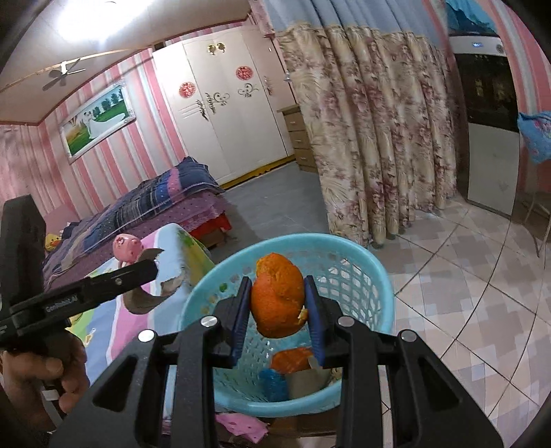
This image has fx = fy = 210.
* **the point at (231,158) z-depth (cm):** 251.5
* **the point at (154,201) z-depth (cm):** 111.5
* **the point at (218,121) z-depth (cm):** 229.3
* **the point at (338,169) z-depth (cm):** 68.0
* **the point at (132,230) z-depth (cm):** 107.1
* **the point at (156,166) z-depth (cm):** 267.0
